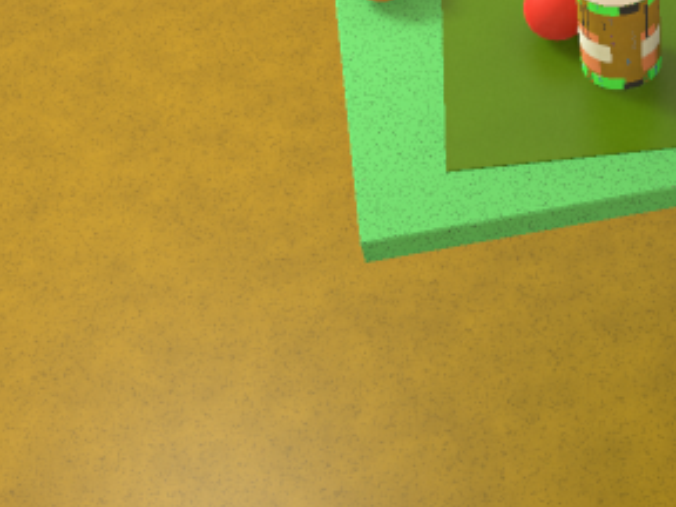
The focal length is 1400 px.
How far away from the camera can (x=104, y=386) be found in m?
1.958

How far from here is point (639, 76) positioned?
125.6cm

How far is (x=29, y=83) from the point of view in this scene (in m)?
2.402

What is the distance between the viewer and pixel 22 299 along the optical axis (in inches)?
82.25

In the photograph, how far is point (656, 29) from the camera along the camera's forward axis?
1.231m
